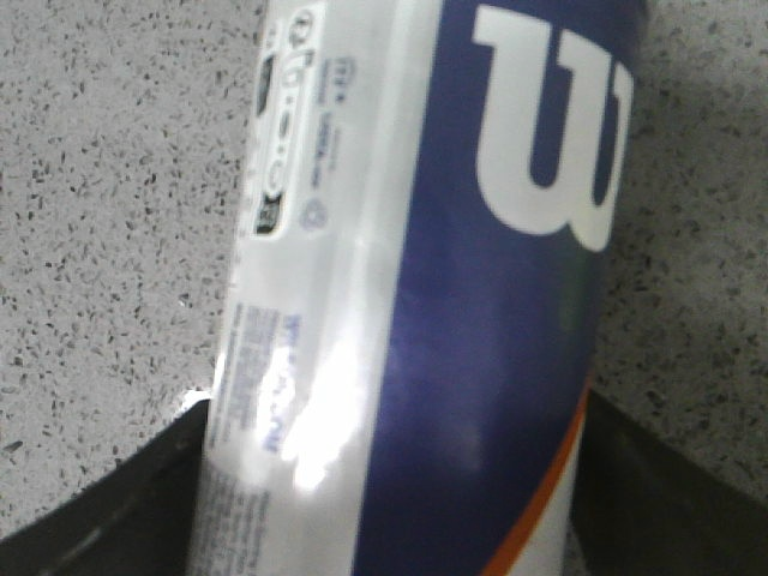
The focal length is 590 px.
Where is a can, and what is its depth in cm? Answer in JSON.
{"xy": [436, 153], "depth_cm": 7.5}
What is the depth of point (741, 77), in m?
0.147
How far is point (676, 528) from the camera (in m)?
0.070
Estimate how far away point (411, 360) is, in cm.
7.2
